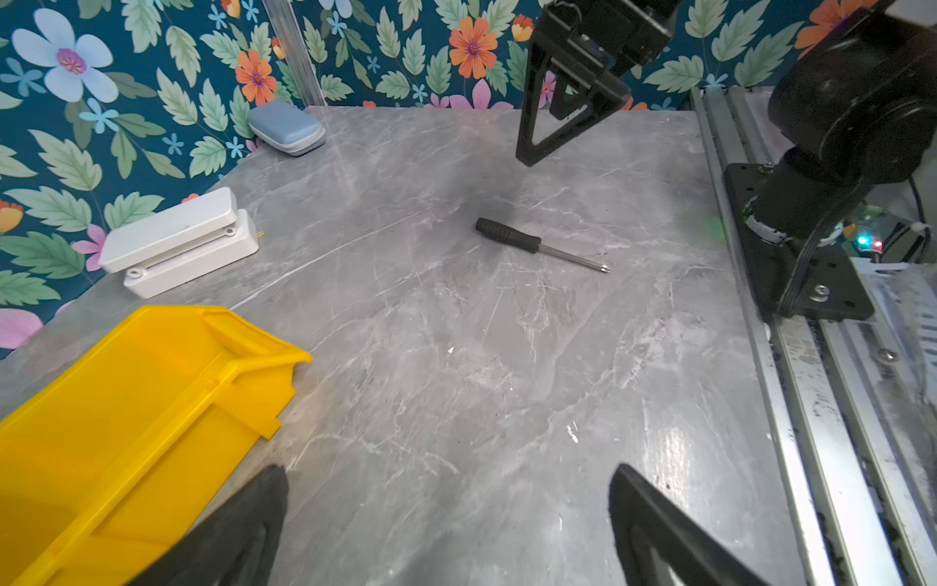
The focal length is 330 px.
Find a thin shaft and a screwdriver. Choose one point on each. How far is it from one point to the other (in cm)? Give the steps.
Thin shaft: pixel (551, 251), depth ≈ 35.5 cm
Screwdriver: pixel (496, 230), depth ≈ 37.0 cm
Gap across the image ≈ 6.3 cm
Depth gap = 37.0 − 35.5 = 1.5 cm
Straight-line distance = √(gap across the image² + depth gap²) = √(6.3² + 1.5²) = 6.5 cm
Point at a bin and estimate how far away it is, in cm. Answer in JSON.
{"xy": [122, 448], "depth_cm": 27.0}
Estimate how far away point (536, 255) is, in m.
0.356
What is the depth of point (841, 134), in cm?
21.4
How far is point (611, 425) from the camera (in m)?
0.239
